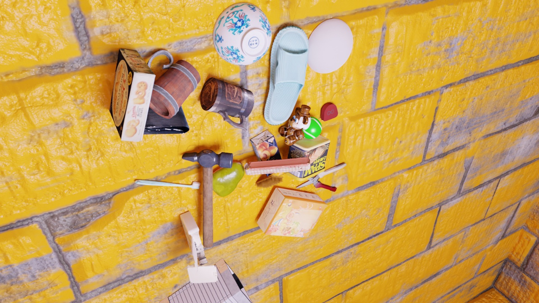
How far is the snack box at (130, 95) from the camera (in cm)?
78.3
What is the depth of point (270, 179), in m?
1.14
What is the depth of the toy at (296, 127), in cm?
108.5
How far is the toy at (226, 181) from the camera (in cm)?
108.9
